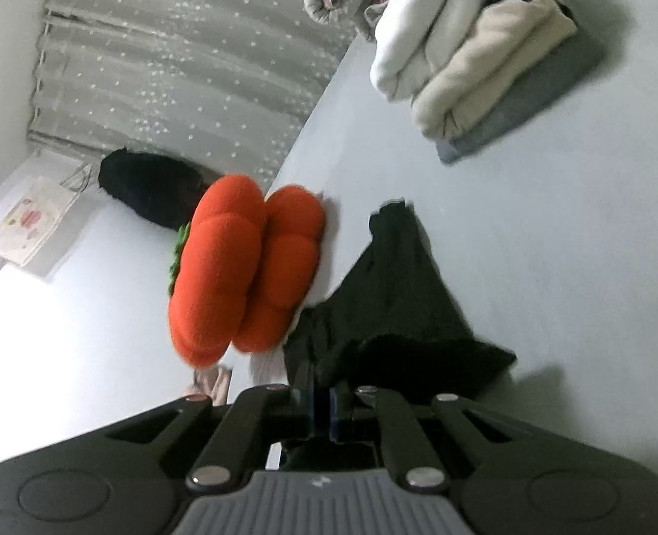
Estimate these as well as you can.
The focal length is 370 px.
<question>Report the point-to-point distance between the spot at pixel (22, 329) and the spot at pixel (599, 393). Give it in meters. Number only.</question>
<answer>2.28</answer>
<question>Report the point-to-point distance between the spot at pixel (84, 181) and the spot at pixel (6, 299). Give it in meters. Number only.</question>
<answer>1.14</answer>
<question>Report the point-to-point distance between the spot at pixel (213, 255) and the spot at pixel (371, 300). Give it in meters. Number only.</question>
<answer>0.25</answer>
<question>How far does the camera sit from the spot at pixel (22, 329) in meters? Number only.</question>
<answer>1.47</answer>
